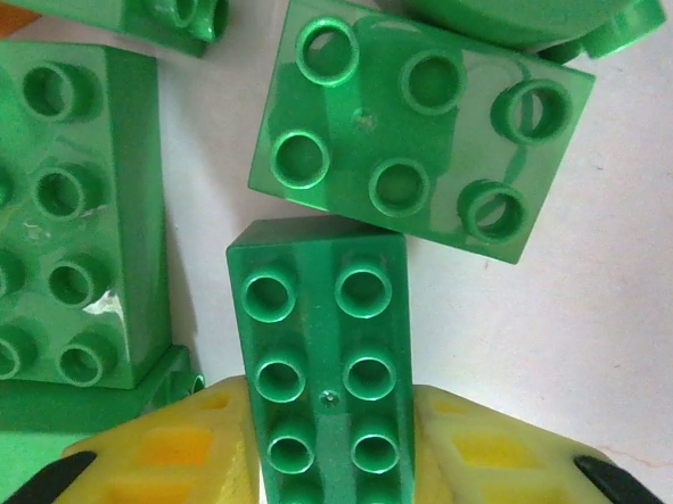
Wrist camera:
Quick one: depth of the spot at pixel (556, 299)? Answer: The spot at pixel (556, 299) appears at a camera distance of 9.8cm.
Not the pixel distance, the real one: how far is the spot at pixel (556, 299) from the spot at pixel (101, 273)? Answer: The actual distance between the spot at pixel (556, 299) and the spot at pixel (101, 273) is close to 9.2cm.
What depth does the camera see the spot at pixel (235, 421) at? Answer: Measured from the camera, the spot at pixel (235, 421) is 7.3cm away.
